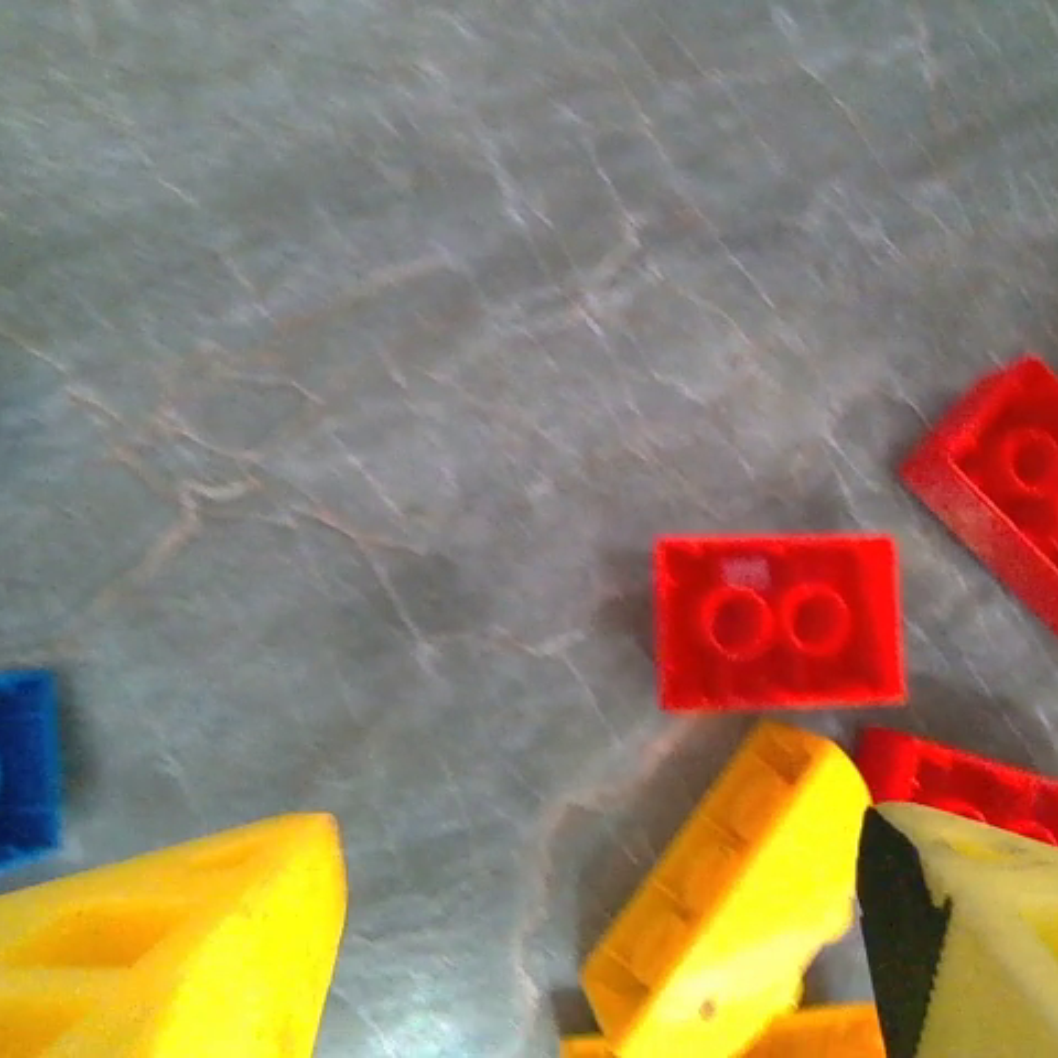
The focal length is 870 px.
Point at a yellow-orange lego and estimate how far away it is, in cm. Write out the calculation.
Location: (699, 959)
Edge pixels: (667, 856), (810, 959)
Span in pixels = sqrt((810 - 667)^2 + (959 - 856)^2) = 176 px
Real span: about 3.2 cm
Distance from the camera = focal length * real span / span in pixels = 870 * 3.2 / 176 = 15.8 cm
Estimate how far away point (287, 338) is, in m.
0.171
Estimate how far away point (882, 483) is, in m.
0.193
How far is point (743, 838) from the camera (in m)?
0.154
